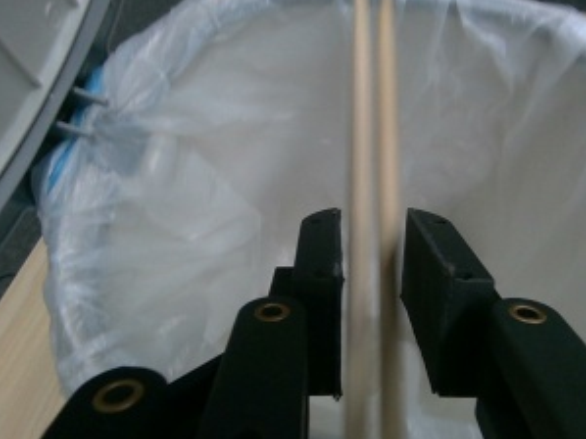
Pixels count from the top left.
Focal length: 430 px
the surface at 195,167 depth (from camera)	8.2in.
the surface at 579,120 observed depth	6.4in.
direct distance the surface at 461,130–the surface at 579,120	2.9in.
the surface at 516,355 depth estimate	2.3in.
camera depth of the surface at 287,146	11.2in.
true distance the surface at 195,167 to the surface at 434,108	5.1in.
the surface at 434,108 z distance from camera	8.8in.
